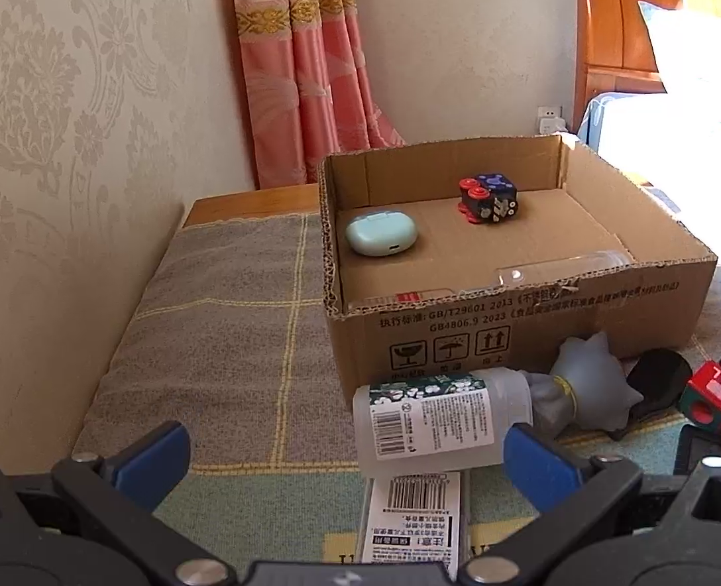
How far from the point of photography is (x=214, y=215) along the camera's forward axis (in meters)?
0.534

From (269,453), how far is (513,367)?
0.508ft

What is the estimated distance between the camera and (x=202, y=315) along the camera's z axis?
370 mm

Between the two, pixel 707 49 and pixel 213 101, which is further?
pixel 707 49

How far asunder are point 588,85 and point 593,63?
68 millimetres

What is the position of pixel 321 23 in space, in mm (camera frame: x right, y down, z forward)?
(-74, -532, 870)

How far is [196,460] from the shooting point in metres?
0.275

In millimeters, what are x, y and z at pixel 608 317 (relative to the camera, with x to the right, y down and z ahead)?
(151, 14, 274)

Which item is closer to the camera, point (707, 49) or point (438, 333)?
point (438, 333)

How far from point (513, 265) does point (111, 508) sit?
35.2cm

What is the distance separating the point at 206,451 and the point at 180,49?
527 millimetres

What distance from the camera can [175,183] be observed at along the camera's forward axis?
548 millimetres

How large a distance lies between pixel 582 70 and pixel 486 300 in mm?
1346

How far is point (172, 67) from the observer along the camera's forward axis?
54.0 cm

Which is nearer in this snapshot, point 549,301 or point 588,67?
point 549,301

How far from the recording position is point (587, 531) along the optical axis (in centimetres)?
6.5

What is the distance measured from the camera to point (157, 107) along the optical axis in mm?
494

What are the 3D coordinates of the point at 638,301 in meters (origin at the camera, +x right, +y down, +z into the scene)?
(0.171, 0.004, 0.269)

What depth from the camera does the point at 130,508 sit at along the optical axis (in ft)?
0.244

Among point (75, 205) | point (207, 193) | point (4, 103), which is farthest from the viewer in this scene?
point (207, 193)

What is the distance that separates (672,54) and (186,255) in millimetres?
1435

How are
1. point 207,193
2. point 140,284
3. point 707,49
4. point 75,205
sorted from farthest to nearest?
1. point 707,49
2. point 207,193
3. point 140,284
4. point 75,205

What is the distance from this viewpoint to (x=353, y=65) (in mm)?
1055
